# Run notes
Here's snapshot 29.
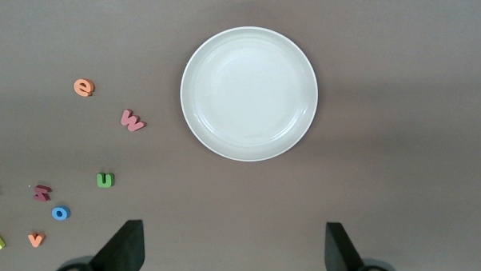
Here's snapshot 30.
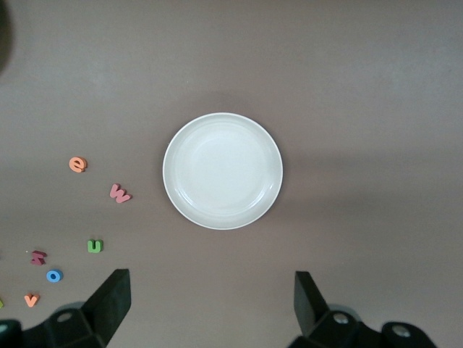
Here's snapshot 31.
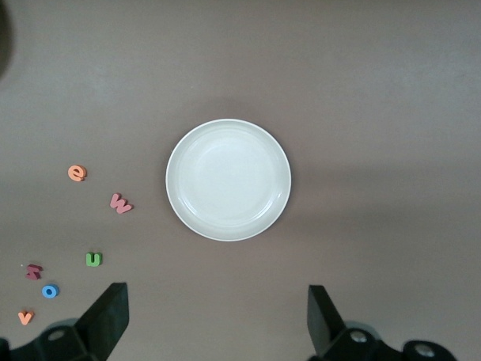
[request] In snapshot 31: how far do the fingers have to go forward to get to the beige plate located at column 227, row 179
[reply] Approx. 13.6in
